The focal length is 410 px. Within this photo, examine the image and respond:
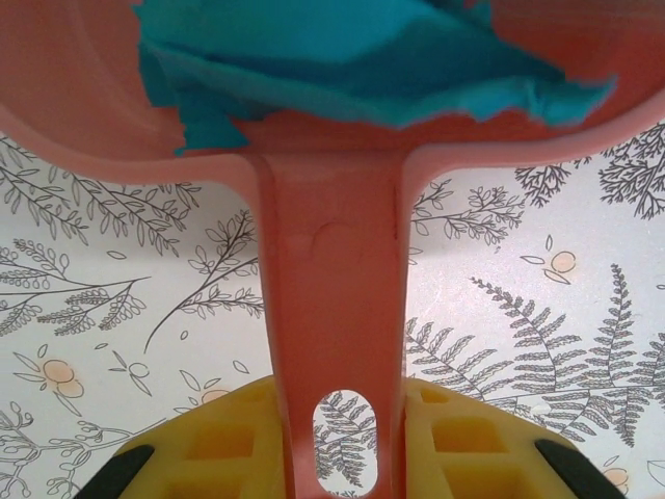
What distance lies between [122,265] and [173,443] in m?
0.079

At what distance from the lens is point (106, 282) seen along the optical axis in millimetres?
130

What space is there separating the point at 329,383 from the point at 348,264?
0.023 m

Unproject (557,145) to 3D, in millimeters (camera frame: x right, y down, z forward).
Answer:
(34, -16, 63)

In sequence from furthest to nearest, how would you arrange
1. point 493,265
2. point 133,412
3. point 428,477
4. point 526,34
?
1. point 133,412
2. point 493,265
3. point 526,34
4. point 428,477

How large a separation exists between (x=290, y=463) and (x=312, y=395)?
1.4cm

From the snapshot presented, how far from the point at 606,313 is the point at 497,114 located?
0.301ft

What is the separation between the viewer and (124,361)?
14.1 centimetres

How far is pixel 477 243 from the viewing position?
122 millimetres

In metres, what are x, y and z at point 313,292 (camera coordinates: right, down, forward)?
(-0.004, 0.007, 0.069)

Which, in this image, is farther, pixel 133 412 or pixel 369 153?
pixel 133 412

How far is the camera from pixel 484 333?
0.440ft

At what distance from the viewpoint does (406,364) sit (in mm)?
140

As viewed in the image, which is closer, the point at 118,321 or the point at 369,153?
the point at 369,153

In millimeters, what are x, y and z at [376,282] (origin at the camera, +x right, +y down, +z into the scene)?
(7, 5, 68)

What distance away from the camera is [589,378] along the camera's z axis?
0.460 feet

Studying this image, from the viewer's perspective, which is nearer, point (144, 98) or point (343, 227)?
point (343, 227)

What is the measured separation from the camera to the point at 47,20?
0.276 ft

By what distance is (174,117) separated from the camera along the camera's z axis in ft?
0.296

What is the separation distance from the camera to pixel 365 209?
6.5 cm

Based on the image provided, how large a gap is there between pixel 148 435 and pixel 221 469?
0.017 m

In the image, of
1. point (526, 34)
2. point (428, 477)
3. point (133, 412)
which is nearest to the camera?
point (428, 477)

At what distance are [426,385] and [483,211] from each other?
58 mm
